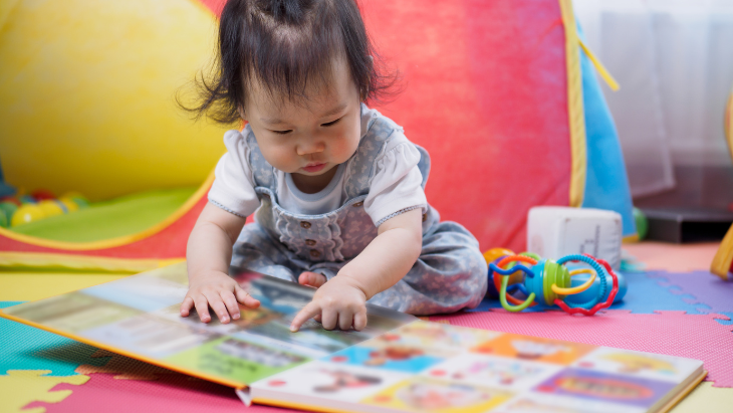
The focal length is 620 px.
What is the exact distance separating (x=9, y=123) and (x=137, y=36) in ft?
1.45

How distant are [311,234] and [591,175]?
619 millimetres

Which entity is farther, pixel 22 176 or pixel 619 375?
pixel 22 176

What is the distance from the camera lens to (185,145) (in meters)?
1.74

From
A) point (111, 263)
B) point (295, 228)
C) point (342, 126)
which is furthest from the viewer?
point (111, 263)

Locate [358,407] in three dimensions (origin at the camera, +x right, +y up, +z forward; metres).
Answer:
(-0.01, -0.16, 0.49)

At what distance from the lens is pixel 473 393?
502 mm

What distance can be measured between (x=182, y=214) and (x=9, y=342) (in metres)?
0.49

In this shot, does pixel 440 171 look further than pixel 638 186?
No

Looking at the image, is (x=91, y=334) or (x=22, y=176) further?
(x=22, y=176)

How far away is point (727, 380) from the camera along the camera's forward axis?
58 centimetres

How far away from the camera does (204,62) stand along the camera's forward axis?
161cm

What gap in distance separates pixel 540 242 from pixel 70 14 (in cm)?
132

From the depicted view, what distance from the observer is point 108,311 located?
2.25 feet

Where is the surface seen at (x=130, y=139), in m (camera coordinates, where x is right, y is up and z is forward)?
(-0.66, 0.19, 1.73)

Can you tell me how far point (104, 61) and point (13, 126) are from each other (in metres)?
0.34

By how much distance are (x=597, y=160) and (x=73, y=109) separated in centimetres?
136

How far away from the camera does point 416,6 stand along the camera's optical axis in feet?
3.89

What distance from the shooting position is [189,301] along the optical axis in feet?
2.26

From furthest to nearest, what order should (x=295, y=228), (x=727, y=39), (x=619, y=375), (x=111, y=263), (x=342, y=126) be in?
(x=727, y=39)
(x=111, y=263)
(x=295, y=228)
(x=342, y=126)
(x=619, y=375)

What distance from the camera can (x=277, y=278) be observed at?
813 mm

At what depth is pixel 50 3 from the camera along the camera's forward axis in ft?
5.17

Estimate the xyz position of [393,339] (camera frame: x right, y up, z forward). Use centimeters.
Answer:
(3, -14, 63)
